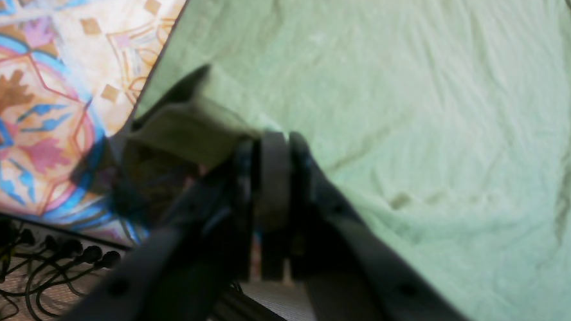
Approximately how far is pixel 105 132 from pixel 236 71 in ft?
0.273

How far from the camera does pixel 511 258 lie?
376mm

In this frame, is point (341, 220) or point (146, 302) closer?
point (146, 302)

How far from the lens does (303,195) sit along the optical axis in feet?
0.315

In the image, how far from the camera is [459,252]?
32.6 centimetres

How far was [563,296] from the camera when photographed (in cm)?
44.0

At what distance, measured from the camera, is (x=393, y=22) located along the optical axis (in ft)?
0.965

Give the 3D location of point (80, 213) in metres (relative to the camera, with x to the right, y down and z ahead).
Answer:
(-0.099, 0.026, 0.163)

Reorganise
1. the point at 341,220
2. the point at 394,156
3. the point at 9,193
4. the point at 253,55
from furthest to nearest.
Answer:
1. the point at 394,156
2. the point at 253,55
3. the point at 9,193
4. the point at 341,220

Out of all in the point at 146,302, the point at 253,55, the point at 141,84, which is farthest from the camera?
the point at 253,55

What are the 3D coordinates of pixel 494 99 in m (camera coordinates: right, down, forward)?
(0.218, -0.063, 0.376)

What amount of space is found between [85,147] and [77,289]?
78.7 centimetres

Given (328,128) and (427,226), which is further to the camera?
(427,226)

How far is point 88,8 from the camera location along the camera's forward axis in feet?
0.561

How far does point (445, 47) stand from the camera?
0.332 metres

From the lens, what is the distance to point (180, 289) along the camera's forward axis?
0.072 m

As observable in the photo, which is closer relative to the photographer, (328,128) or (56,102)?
(56,102)

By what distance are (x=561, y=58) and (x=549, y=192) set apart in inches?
7.09

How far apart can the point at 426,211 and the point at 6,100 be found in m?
0.297

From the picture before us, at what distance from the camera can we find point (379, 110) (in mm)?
279

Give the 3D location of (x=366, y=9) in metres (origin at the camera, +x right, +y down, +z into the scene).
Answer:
(0.061, -0.115, 0.277)

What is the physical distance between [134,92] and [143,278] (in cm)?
14.0

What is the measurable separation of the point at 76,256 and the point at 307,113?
75.7 cm
